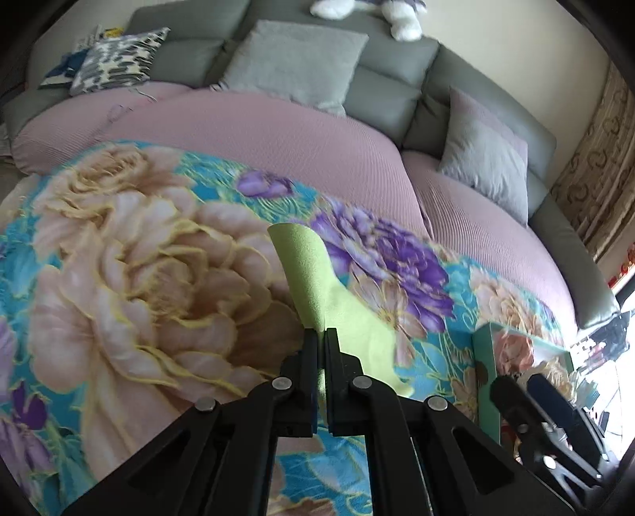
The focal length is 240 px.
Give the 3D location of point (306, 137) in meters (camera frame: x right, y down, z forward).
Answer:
(-0.017, -0.251, 0.402)

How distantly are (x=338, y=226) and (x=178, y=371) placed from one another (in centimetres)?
21.1

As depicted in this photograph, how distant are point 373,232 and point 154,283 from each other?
235mm

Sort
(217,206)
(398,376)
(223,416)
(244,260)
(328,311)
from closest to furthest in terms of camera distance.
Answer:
(223,416) → (328,311) → (398,376) → (244,260) → (217,206)

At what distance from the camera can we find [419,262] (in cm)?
27.4

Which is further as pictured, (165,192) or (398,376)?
(165,192)

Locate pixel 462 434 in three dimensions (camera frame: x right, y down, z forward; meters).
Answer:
(0.043, 0.048, 0.051)

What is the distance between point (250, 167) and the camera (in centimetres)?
29.7

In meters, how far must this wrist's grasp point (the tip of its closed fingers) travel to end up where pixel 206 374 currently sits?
0.076

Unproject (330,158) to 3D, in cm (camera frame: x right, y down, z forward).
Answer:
(2.4, -19.2, 37.8)

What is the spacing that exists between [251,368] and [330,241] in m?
0.150

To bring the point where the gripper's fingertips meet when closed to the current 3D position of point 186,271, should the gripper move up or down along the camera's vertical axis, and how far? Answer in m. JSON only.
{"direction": "up", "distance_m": 0.036}

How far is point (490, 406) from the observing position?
0.158m

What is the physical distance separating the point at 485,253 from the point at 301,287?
436 mm

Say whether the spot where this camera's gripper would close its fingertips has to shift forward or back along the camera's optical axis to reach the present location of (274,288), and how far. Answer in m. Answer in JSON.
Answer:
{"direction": "forward", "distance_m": 0.063}

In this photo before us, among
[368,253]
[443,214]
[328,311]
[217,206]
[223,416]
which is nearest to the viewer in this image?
[223,416]

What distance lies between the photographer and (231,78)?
19.74 inches

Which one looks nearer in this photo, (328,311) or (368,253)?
(328,311)

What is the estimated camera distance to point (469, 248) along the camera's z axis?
0.388 meters

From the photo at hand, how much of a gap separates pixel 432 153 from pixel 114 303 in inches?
36.36

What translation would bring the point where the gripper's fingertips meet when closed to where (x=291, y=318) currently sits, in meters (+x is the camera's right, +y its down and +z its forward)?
(-0.018, 0.000, 0.051)

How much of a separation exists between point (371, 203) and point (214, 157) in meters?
0.239

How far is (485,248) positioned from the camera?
0.400m

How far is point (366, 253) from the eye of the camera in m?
0.254

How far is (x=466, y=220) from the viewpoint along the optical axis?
0.436 m

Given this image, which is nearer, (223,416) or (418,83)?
(223,416)

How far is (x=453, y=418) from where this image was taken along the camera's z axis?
2.21 inches
